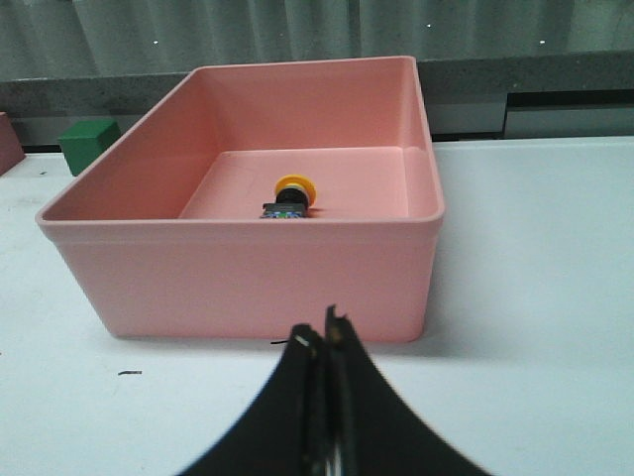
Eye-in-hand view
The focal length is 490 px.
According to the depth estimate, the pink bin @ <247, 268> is 291 millimetres from the camera.
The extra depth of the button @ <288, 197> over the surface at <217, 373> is 113 millimetres.
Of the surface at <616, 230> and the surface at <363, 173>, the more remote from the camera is the surface at <363, 173>.
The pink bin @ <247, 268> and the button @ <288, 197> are 144 millimetres apart.
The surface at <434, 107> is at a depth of 559 millimetres.
